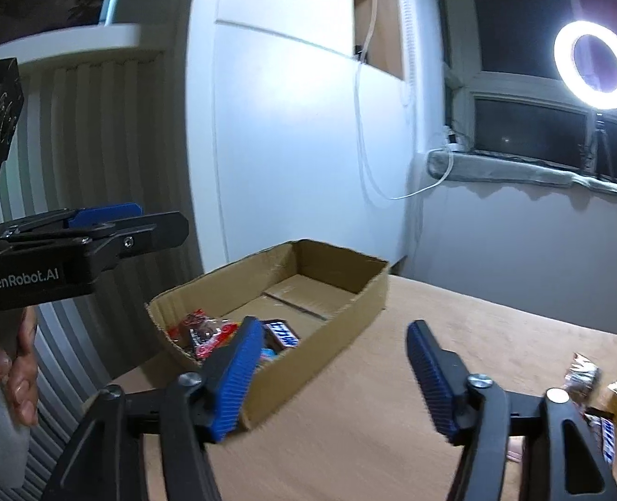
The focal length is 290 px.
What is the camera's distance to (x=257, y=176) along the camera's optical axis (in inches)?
15.05

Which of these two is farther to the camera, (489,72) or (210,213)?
(489,72)

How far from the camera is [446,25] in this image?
1.016 m

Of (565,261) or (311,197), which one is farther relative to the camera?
(565,261)

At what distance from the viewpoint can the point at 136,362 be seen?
16.48 inches

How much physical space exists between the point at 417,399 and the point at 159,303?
0.934 ft

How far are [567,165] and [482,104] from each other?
0.551 metres

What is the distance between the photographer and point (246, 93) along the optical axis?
1.078ft

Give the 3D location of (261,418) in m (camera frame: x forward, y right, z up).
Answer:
(0.211, -0.042, -0.142)

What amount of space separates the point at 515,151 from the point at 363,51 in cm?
99.8

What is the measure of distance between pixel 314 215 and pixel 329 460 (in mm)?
388

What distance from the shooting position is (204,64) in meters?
0.267

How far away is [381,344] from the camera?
0.982 ft

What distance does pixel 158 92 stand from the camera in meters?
0.324

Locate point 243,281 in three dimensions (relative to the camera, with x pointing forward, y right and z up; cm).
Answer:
(38.2, -8.9, -4.2)

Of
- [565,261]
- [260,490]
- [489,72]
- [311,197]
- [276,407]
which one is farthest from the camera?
[489,72]

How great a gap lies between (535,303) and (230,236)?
2.595ft

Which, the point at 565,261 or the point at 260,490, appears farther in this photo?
the point at 565,261

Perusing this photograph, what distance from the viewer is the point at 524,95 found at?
0.953m

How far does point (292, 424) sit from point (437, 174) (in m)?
0.726

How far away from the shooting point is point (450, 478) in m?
0.138

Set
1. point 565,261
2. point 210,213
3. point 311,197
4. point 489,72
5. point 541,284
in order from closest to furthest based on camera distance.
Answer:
point 210,213, point 311,197, point 565,261, point 541,284, point 489,72

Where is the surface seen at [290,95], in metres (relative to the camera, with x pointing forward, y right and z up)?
(0.386, -0.030, 0.233)
